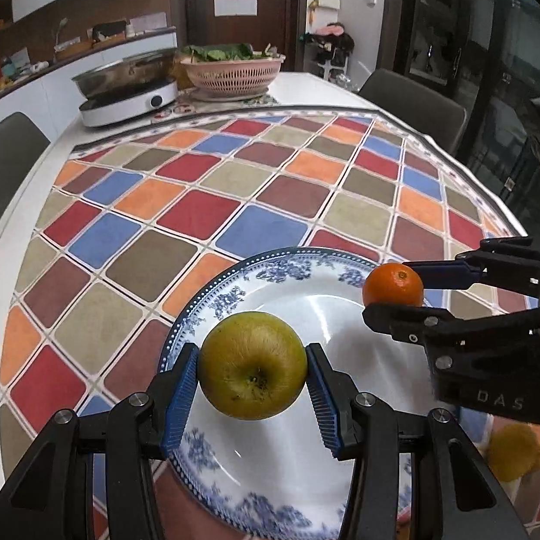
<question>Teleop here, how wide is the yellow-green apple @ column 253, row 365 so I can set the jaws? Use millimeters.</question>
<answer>Approximately 44 millimeters</answer>
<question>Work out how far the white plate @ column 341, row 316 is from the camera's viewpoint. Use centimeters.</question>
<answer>Approximately 19 centimeters</answer>
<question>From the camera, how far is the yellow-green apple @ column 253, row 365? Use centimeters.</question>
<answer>Approximately 9 centimeters</answer>
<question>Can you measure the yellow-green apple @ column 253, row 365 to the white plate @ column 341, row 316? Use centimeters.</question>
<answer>Approximately 12 centimeters</answer>
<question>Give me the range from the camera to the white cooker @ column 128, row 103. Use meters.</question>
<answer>Approximately 0.41 meters</answer>
